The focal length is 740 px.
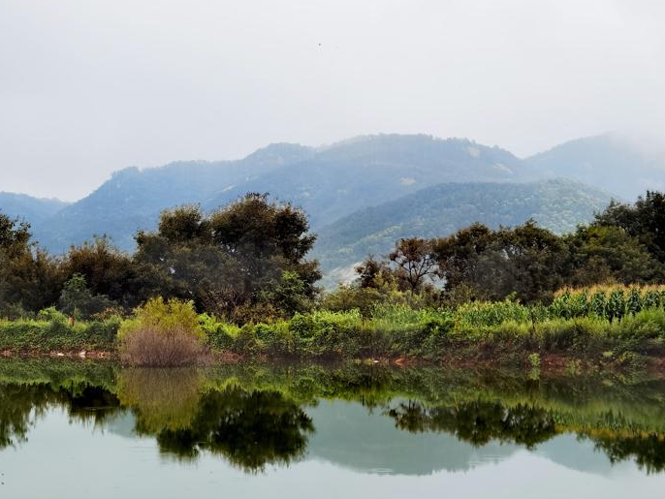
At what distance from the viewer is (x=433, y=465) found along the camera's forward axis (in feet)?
28.2

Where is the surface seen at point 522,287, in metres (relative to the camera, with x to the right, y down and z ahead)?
(6.52, 1.31, 25.88)

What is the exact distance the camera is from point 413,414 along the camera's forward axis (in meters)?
12.0

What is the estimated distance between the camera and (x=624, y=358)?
1766 cm

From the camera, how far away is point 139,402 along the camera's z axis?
1271 centimetres

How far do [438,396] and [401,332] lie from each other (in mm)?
5765

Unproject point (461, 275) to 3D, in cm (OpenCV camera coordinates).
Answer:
(471, 96, 2731)

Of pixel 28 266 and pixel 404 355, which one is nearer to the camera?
pixel 404 355

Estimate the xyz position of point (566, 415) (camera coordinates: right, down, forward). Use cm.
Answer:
(370, 263, 1187)

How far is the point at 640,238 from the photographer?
1166 inches

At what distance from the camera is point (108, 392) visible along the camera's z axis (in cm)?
1399

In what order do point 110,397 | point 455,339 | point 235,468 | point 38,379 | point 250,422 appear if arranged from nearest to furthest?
1. point 235,468
2. point 250,422
3. point 110,397
4. point 38,379
5. point 455,339

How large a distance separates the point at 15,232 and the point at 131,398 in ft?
85.1

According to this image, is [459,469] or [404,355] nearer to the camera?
[459,469]

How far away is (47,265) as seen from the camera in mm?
25845

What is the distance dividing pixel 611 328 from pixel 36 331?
1558 centimetres

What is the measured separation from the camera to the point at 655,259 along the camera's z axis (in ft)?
93.8

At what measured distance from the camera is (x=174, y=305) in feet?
62.1

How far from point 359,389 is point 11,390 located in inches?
271

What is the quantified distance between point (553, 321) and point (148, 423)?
1156 cm

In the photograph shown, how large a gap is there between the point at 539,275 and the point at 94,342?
1505 centimetres

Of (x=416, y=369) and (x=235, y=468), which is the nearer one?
(x=235, y=468)

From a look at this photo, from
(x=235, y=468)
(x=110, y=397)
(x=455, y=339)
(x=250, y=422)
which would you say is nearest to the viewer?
(x=235, y=468)
